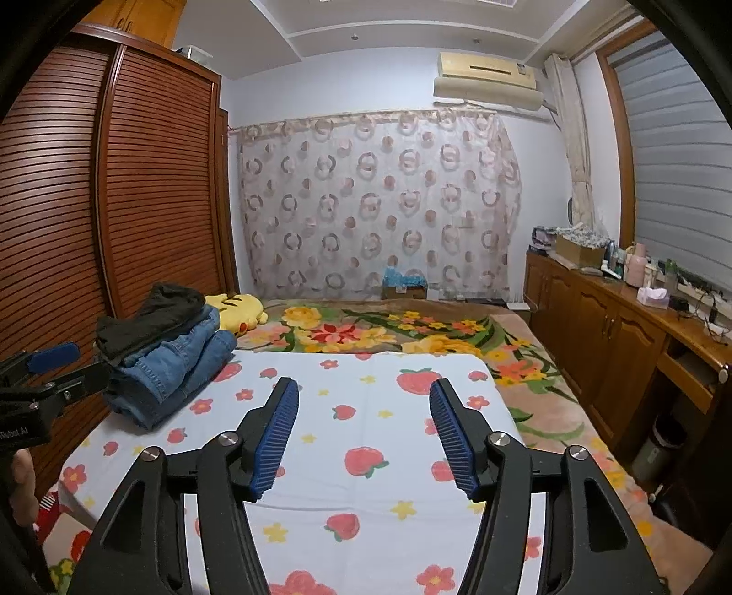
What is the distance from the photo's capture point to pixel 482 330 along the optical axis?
133.6 centimetres

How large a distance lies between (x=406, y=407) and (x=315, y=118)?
7.327 feet

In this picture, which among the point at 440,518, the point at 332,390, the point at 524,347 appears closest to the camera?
the point at 440,518

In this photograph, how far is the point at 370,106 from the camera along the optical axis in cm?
178.2

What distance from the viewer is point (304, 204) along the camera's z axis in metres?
2.124

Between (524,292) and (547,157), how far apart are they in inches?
45.54

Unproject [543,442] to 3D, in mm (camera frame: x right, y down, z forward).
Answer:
(521, 350, 648)

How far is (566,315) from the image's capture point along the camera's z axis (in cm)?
146.1

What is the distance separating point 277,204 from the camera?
2.147 m

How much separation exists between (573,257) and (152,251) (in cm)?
216.9

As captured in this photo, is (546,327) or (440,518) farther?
(546,327)

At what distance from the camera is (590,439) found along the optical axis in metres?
0.608

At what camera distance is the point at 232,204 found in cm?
211.3

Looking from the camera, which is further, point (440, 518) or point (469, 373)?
point (469, 373)

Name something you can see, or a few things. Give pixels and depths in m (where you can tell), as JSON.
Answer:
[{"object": "floral blanket", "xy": [389, 330], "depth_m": 1.325}, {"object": "sheet", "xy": [367, 439], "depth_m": 0.433}, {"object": "yellow plush toy", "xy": [237, 312], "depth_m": 1.215}, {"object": "wooden cabinet", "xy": [617, 330]}]

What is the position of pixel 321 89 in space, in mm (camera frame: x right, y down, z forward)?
(-300, -1812, 1759)

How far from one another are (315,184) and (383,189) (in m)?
0.526

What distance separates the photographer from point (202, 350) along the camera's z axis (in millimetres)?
493
